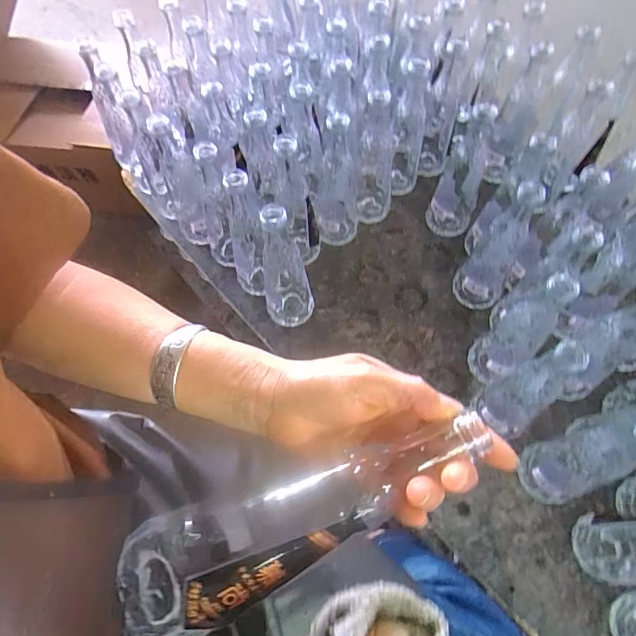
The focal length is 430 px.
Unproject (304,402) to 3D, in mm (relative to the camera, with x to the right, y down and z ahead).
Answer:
(-8, 48, 245)

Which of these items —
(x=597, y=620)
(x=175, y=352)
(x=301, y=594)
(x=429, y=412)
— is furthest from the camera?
(x=597, y=620)

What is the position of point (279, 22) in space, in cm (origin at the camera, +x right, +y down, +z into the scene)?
(-6.8, -52.3, 76.5)

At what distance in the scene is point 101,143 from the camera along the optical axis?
3.275 ft

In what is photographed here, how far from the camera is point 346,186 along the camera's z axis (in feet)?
2.192

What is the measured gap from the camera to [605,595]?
46.4cm

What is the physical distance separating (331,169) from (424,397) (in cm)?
47.9

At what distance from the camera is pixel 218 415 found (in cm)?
27.6

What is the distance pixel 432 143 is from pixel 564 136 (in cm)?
24.0

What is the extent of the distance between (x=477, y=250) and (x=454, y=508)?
1.118 ft

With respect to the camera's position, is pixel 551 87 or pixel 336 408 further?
pixel 551 87

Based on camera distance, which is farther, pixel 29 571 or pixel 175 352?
pixel 175 352

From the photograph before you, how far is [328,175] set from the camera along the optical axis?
65.1cm

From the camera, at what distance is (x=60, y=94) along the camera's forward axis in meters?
1.095

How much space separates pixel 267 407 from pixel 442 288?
0.470m

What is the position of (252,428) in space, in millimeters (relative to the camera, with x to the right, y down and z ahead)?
(-41, 69, 270)

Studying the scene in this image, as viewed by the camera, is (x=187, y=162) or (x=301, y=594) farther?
(x=187, y=162)

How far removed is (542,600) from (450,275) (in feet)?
1.400

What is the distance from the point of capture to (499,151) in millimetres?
735

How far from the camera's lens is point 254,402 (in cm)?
26.0

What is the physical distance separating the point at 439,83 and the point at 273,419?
606 mm

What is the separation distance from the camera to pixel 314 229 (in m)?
0.644

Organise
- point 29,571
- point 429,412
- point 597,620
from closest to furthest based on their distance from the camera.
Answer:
1. point 29,571
2. point 429,412
3. point 597,620
